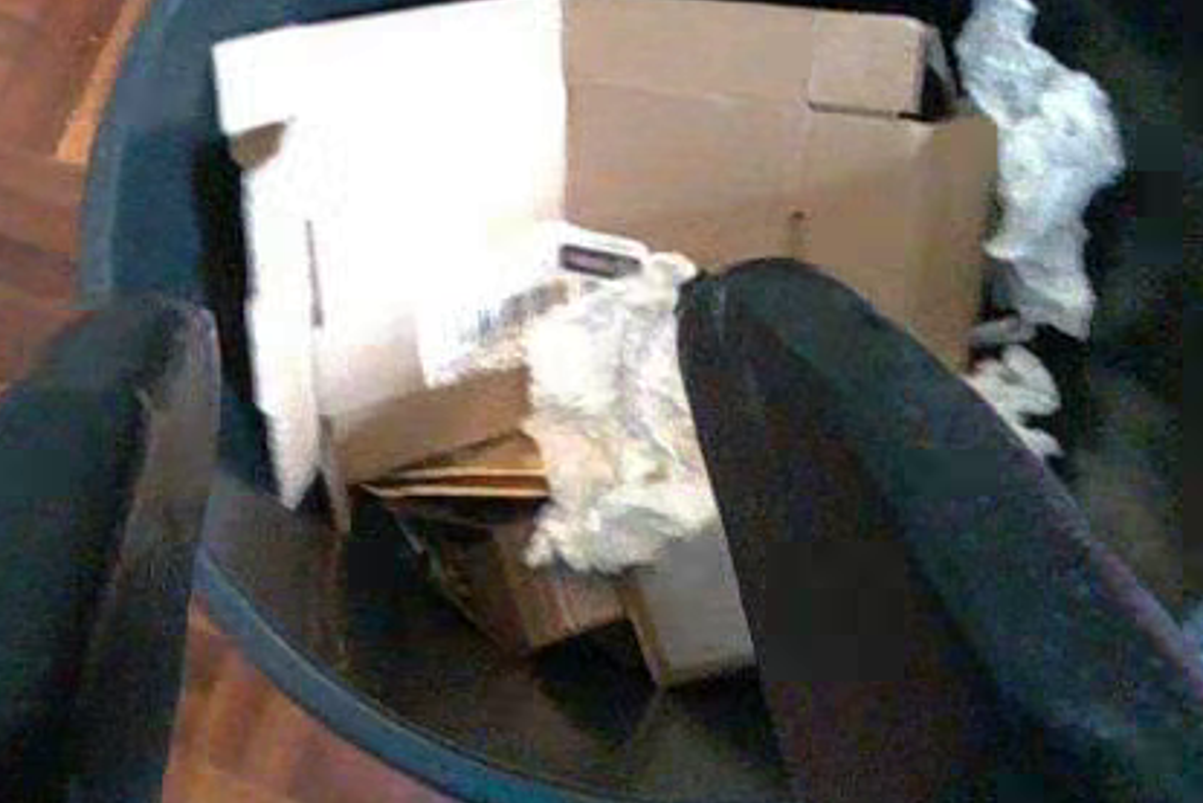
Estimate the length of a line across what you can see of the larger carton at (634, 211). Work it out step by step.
Real span ≈ 21.5 cm
Edge pixels: (251, 269), (993, 158)
Span in pixels = √((993 − 251)² + (269 − 158)²) = 750 px
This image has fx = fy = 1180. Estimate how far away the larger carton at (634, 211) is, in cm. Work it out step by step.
Distance = focal length × real span / span in pixels = 1180 × 21.5 / 750 = 33.8 cm
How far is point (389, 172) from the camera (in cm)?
36.8
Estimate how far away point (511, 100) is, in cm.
38.1
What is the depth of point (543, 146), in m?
0.389
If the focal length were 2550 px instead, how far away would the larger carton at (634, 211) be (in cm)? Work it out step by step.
Distance = focal length × real span / span in pixels = 2550 × 21.5 / 750 = 73.1 cm
